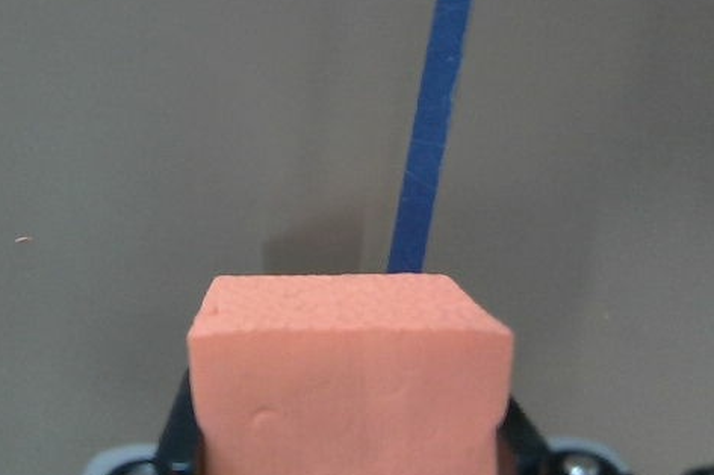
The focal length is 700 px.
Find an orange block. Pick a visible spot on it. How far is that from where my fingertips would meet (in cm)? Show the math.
Where the fingertips would meet: pixel (336, 402), depth ~ 16.0 cm
Orange block: pixel (350, 392), depth ~ 12.2 cm
Forward = object depth - fingertip depth = 12.2 - 16.0 = -3.8 cm
Right of the fingertips ~ -0.1 cm
Down from the fingertips ~ -1.6 cm
Distance = sqrt(forward**2 + right**2 + down**2) = sqrt((-3.8)**2 + (-0.1)**2 + (-1.6)**2) = 4.1 cm
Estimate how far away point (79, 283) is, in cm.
20.6
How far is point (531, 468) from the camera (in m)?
0.11
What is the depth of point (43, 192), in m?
0.20
